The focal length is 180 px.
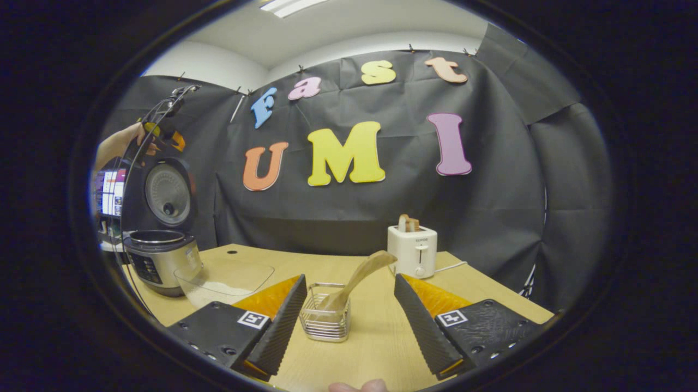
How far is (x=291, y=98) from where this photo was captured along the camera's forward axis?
2.866 ft

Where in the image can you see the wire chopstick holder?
(325, 318)

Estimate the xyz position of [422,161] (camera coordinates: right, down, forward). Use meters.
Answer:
(0.290, -0.220, 0.631)

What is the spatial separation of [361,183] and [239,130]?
3.462 ft

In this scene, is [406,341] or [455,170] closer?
[406,341]

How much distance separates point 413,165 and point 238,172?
1.025m

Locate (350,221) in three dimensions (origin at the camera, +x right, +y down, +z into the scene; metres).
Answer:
(0.013, 0.048, 0.743)

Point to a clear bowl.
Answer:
(226, 280)

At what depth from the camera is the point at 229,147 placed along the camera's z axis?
103.5 centimetres

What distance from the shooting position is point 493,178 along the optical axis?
1.792 feet

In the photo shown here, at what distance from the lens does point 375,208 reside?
0.708 meters

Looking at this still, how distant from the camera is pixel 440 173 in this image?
61.6 centimetres

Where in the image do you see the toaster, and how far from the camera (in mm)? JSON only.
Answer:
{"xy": [413, 250], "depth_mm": 462}

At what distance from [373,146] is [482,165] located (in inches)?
18.69

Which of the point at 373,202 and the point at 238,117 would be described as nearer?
the point at 373,202

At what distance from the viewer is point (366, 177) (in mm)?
712

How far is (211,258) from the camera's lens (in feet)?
2.088

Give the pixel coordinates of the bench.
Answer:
(371, 348)

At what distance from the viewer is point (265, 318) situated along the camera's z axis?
6.4cm

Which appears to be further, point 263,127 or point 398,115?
point 263,127

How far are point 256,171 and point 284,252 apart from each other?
0.551m

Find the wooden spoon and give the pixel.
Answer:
(357, 280)

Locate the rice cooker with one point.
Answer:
[158, 256]
